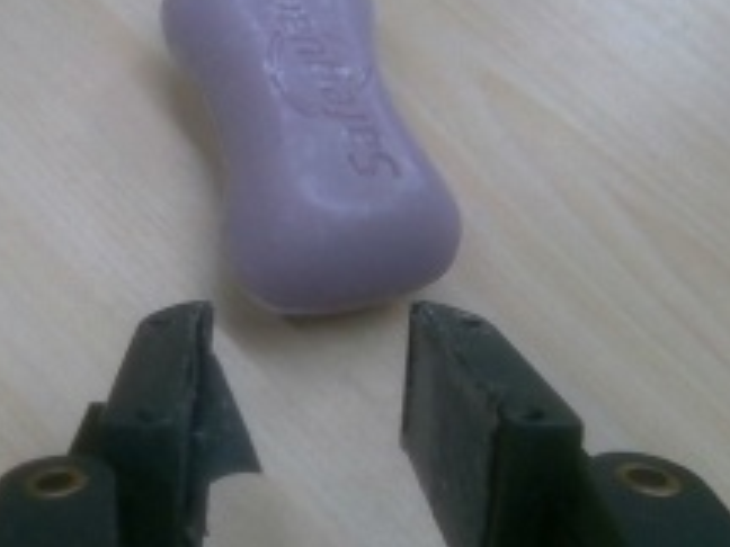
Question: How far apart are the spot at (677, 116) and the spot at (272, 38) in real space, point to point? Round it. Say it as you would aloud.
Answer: Thirteen centimetres

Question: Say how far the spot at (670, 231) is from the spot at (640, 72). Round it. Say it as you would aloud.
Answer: Five centimetres

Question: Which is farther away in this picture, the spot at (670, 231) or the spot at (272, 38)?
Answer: The spot at (670, 231)

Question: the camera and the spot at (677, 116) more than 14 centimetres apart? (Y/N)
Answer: Y

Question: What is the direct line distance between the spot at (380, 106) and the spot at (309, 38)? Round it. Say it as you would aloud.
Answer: Two centimetres

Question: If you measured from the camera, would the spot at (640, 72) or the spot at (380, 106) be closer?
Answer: The spot at (380, 106)

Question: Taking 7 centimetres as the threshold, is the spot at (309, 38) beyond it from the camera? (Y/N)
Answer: Y

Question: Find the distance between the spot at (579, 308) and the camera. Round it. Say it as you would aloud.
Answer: Nineteen centimetres

